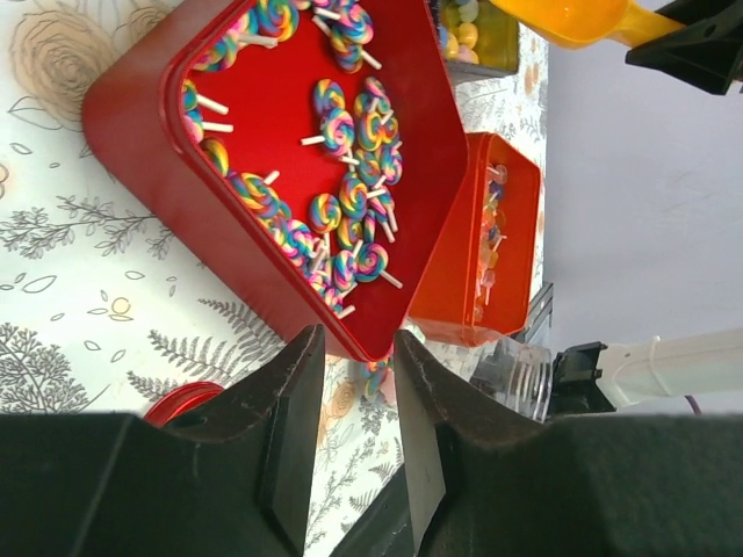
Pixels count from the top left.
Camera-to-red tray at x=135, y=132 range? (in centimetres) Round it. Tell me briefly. 15 cm from the camera.
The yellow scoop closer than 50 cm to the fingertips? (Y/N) Y
